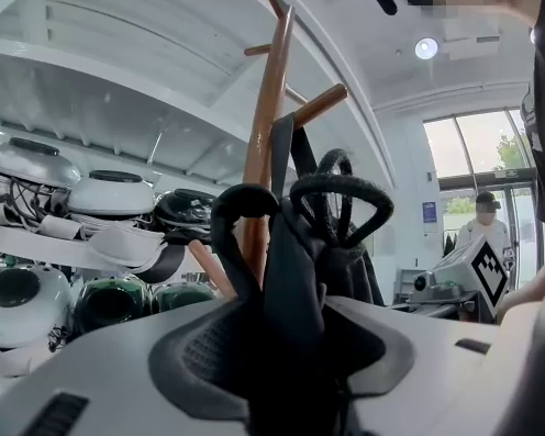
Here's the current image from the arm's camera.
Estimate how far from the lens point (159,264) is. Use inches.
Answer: around 12.3 in
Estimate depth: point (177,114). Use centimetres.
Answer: around 42.4 cm
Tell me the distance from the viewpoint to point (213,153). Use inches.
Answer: around 27.9 in
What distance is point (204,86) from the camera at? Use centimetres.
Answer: around 135.9 cm
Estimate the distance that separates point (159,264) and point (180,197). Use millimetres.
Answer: around 317 mm
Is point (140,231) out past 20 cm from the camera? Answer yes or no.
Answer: yes
